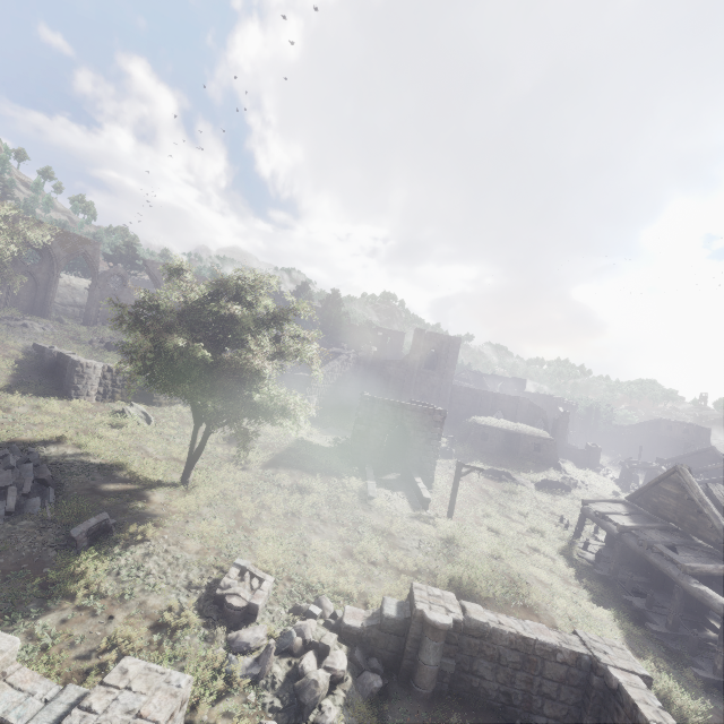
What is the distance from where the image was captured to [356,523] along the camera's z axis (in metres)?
16.8

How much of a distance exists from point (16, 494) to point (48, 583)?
3.86 metres

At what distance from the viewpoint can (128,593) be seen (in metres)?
9.63

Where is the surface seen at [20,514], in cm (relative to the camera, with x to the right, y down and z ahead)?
(-1070, 477, 1135)

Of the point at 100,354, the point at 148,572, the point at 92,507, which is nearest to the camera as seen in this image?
the point at 148,572

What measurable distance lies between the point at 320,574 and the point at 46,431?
1406 cm

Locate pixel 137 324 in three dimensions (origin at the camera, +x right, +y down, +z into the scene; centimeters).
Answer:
(-825, -139, 1330)

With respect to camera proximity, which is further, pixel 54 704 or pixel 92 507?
pixel 92 507

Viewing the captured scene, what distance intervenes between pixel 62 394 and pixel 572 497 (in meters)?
38.0

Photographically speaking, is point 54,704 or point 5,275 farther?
point 5,275

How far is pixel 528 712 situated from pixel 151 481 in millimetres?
14969

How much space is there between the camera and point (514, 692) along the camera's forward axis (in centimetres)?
951

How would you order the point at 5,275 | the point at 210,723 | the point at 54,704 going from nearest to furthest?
1. the point at 54,704
2. the point at 210,723
3. the point at 5,275

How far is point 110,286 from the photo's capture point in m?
43.7

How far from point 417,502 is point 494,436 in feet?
65.5

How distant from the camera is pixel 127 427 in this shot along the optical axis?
65.0 ft

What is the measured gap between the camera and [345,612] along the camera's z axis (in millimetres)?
10375

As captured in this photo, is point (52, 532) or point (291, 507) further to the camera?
point (291, 507)

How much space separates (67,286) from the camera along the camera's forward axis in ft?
172

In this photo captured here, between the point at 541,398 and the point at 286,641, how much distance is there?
69.2 m

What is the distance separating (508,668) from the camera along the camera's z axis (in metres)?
9.55

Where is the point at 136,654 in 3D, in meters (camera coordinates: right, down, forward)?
(-5.05, 6.54, 8.10)

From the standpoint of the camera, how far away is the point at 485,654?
962 centimetres
